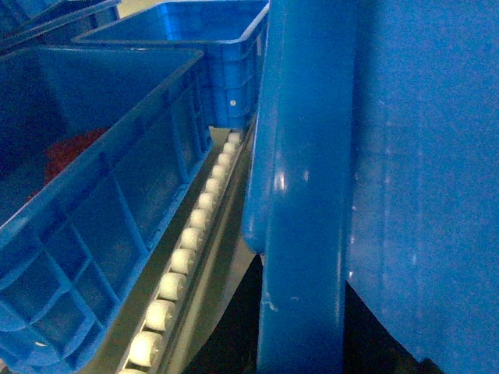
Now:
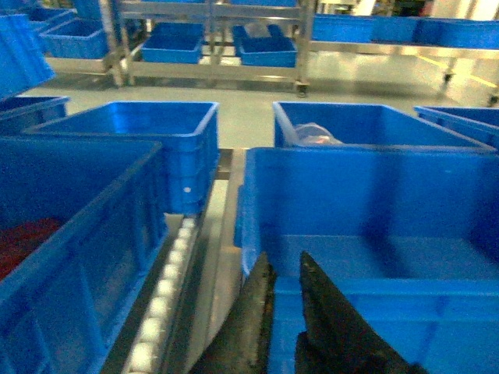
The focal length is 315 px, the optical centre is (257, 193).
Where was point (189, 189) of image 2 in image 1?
[235, 102]
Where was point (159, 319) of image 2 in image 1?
[197, 229]
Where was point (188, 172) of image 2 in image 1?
[233, 84]
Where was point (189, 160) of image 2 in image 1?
[234, 71]
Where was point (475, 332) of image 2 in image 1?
out of view
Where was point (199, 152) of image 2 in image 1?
[246, 61]
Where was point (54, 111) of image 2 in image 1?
[107, 15]
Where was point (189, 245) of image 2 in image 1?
[233, 160]
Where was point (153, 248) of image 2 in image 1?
[196, 162]
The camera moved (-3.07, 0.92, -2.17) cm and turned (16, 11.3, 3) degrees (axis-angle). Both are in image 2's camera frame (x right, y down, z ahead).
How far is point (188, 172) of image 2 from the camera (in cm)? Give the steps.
Same point in image 1: (233, 84)
Lens distortion: small
Corrected for the turn = (233, 84) rotated by (-16, -11.3, -3) degrees = (168, 177)
Disparity in x = 168 - 188 = -20 px
Pixels from centre = 168 - 257 = -89 px
Depth = (focal length × move right - pixels from centre × move ahead) / disparity = (315 × (-3.07) - (-89) × (-2.17)) / (-20) = (-967.05 - 193.13) / (-20) = -1160.18 / (-20) = 58.0 cm
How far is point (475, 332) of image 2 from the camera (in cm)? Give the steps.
Same point in image 1: out of view, so can't triangulate
Estimated depth ≈ 22.4 cm
